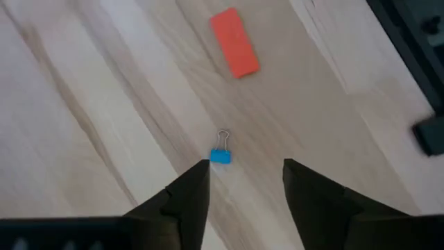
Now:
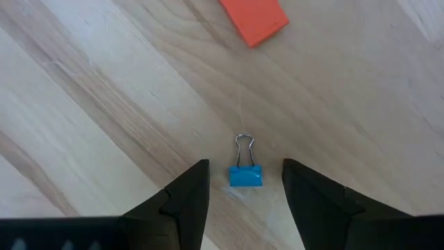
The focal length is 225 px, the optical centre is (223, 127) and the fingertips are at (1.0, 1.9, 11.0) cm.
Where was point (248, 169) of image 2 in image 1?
[222, 152]
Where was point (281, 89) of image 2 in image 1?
[250, 107]
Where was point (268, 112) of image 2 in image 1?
[240, 119]
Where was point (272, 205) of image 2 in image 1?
[235, 179]
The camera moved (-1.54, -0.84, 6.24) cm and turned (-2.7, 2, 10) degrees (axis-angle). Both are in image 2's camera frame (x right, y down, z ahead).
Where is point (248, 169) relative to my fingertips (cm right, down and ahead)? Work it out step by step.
Match in image 1: (222, 152)
Lens distortion: small
Without the rotation = (222, 152) rotated by (2.7, -2, -10) degrees = (218, 142)
Parallax in x = 218 - 248 = -30 px
Pixels from centre = 218 - 223 = -5 px
Depth = (focal length · move right - pixels from centre · move ahead) / parallax = (225 · (-1.54) - (-5) · 6.24) / (-30) = (-346.5 - (-31.2)) / (-30) = -315.3 / (-30) = 10.5 cm
Right of the camera = (x - centre x) · depth / focal length = (248 - 223) · 10.5 / 225 = 1.2 cm
Down from the camera = (y - centre y) · depth / focal length = (169 - 127) · 10.5 / 225 = 2.0 cm
Offset = (right, down, depth) - fingertips = (1.2, 2.0, 10.5) - (1.0, 1.9, 11.0) = (0.2, 0.1, -0.5) cm
Between the fingers? yes
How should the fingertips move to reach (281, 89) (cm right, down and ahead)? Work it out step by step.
Match in image 1: (250, 107)
Lens distortion: small
Without the rotation = (250, 107) rotated by (2.7, -2, -10) degrees = (237, 93)
Parallax in x = 237 - 281 = -44 px
Pixels from centre = 237 - 223 = 14 px
Depth = (focal length · move right - pixels from centre · move ahead) / parallax = (225 · (-1.54) - 14 · 6.24) / (-44) = (-346.5 - 87.36) / (-44) = -433.86 / (-44) = 9.9 cm
Right of the camera = (x - centre x) · depth / focal length = (281 - 223) · 9.9 / 225 = 2.6 cm
Down from the camera = (y - centre y) · depth / focal length = (89 - 127) · 9.9 / 225 = -1.7 cm
Offset = (right, down, depth) - fingertips = (2.6, -1.7, 9.9) - (1.0, 1.9, 11.0) = (1.6, -3.6, -1.1) cm
Between the fingers? no
